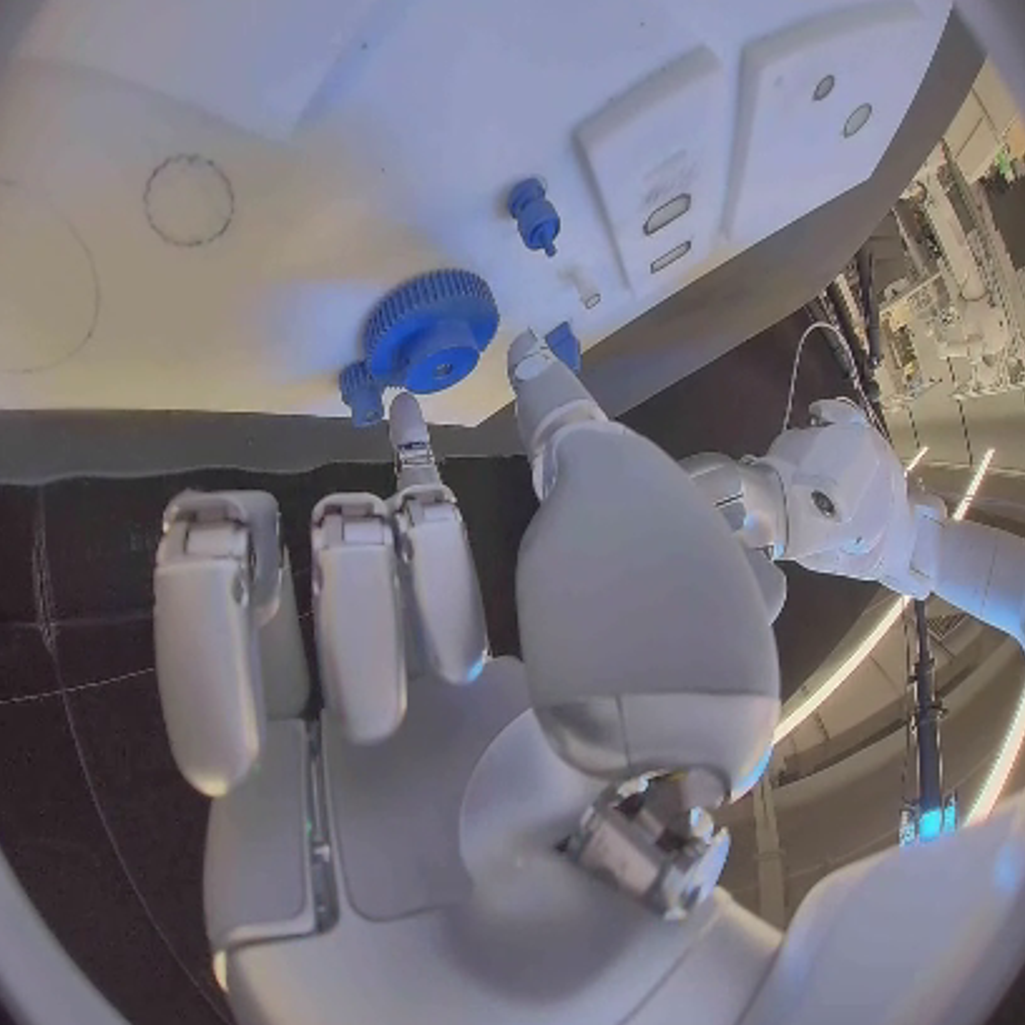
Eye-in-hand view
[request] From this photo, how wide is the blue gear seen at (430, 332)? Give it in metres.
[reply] about 0.057 m
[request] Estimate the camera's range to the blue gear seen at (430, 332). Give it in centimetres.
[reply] about 12.6 cm
